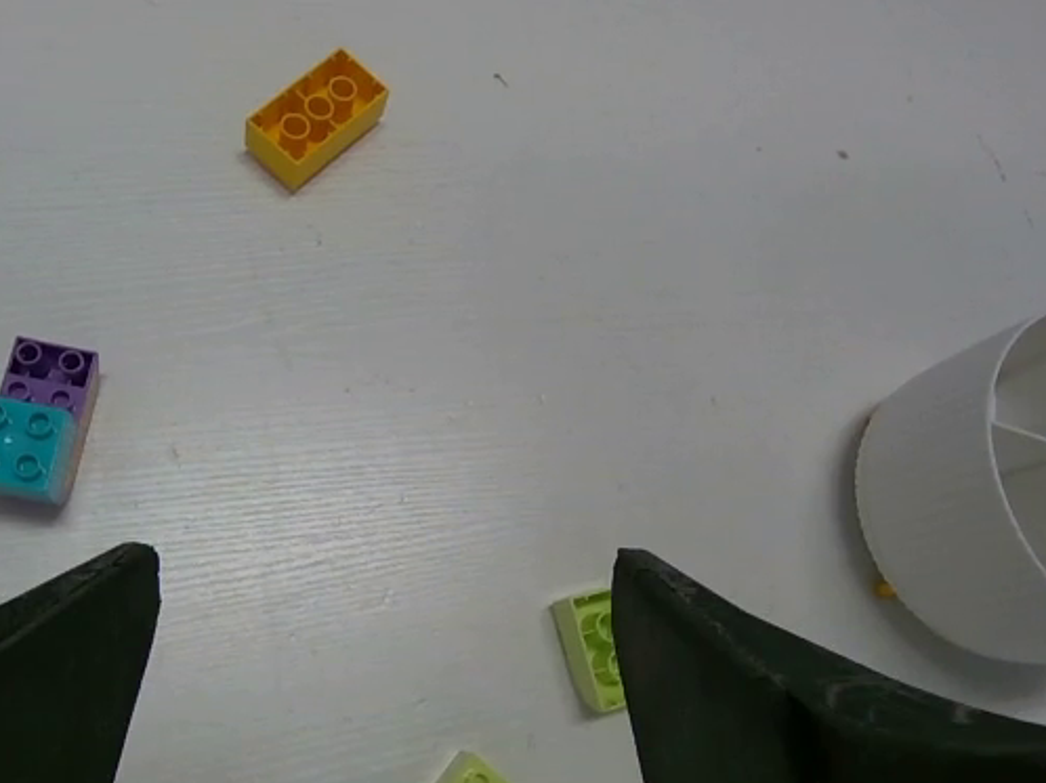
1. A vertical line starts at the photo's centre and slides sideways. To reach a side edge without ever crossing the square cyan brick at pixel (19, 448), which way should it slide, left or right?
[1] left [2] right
[2]
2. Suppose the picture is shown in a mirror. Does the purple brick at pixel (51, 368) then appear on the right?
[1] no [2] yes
[2]
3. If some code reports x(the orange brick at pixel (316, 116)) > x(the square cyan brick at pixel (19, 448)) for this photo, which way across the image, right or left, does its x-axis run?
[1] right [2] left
[1]
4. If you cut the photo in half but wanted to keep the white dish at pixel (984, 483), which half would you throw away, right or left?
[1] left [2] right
[1]
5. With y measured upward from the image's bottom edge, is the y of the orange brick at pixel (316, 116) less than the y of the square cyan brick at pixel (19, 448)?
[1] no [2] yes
[1]
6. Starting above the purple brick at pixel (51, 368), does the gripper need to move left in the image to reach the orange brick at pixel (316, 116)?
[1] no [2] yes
[1]
